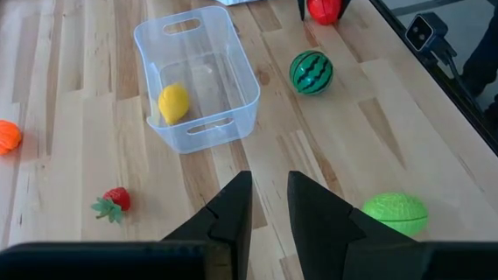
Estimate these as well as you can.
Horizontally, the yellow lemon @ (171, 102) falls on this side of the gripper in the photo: left
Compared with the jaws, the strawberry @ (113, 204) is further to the left in the image.
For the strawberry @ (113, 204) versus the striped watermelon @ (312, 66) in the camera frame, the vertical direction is down.
